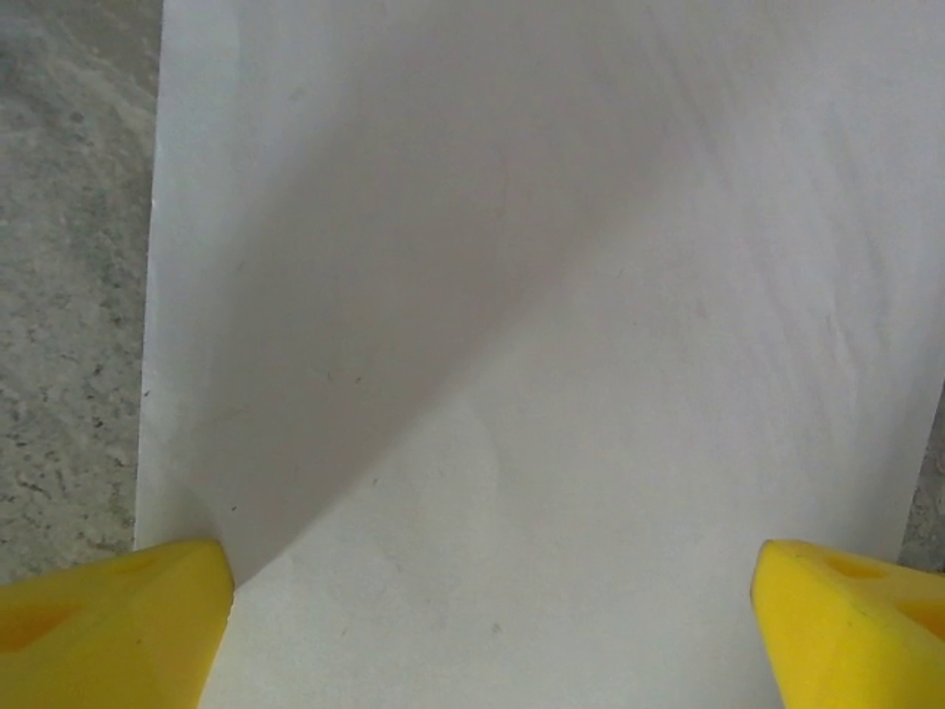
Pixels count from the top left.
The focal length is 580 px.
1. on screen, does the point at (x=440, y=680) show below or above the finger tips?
below
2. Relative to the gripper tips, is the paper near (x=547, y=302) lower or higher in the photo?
higher
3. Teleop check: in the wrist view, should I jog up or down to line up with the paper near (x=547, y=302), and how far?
up by 33 mm
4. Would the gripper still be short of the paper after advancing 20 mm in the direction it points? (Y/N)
Y
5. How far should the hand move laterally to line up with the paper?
right by 11 mm
